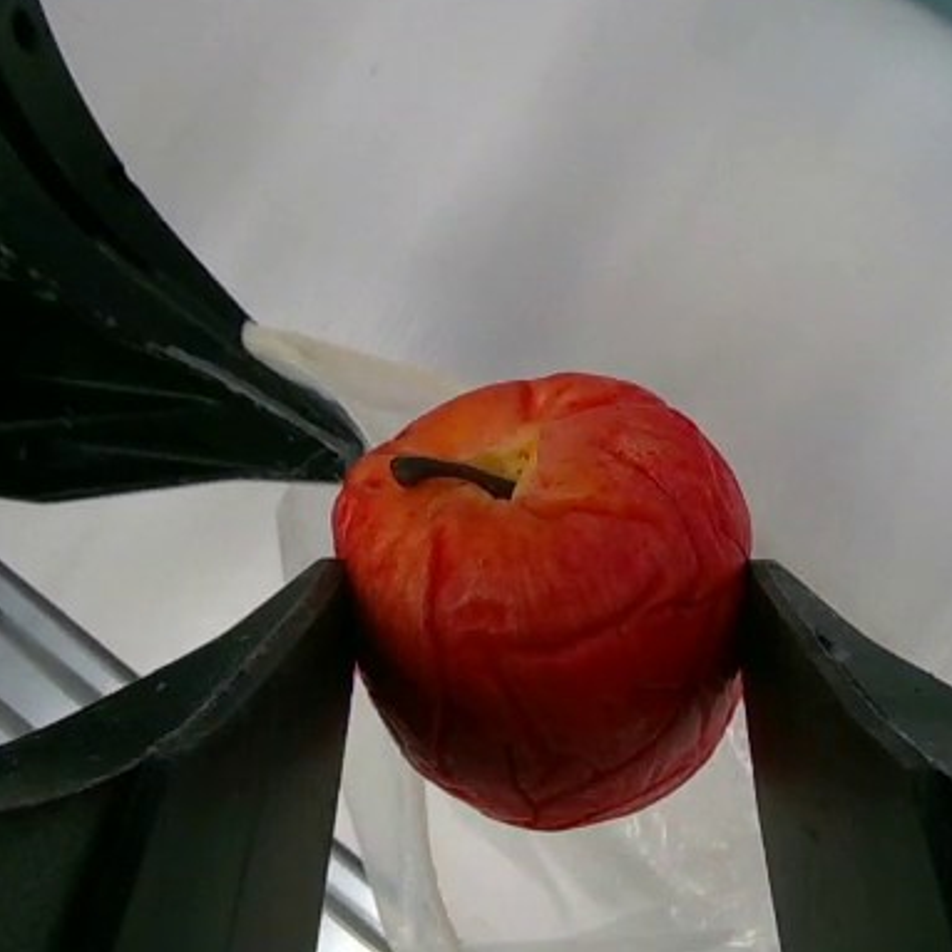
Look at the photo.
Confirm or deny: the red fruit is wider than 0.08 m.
No.
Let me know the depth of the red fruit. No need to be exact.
0.12 m.
